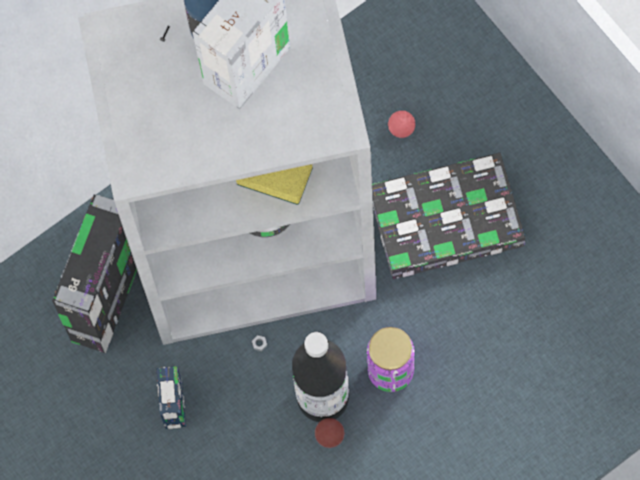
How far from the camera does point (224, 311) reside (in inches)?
150.50

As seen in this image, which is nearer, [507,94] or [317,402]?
[317,402]

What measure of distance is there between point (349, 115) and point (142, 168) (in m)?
0.265

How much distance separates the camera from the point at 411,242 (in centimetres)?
381.7

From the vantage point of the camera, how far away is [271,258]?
3.617 m

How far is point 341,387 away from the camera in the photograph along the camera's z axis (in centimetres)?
364.8

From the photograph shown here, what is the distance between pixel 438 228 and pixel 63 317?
1.870ft

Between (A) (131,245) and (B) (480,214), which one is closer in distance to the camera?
(A) (131,245)

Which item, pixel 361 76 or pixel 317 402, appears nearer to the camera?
pixel 317 402

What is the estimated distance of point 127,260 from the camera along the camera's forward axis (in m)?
3.771

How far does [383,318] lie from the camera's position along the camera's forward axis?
382.8cm

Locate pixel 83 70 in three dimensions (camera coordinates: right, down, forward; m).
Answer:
(-0.440, -0.315, 4.814)

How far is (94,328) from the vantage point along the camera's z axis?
12.125 feet

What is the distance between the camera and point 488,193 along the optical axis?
3.836m

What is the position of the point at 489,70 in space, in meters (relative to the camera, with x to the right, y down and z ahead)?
(0.258, -0.258, 3.941)

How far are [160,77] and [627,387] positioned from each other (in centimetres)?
94.7

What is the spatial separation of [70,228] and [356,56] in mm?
509
